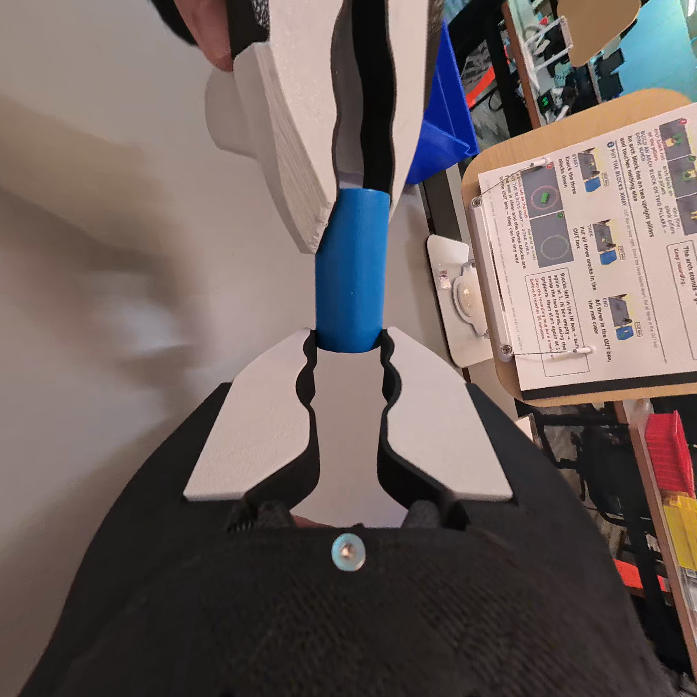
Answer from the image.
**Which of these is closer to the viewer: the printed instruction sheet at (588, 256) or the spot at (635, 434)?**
The printed instruction sheet at (588, 256), I think.

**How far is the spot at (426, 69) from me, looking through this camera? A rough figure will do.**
That's 11 centimeters.

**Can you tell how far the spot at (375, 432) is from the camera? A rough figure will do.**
It's about 33 centimeters away.

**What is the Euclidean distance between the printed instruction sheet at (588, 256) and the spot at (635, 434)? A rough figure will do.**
I'd say 141 centimeters.

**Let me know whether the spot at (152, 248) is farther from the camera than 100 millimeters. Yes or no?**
Yes

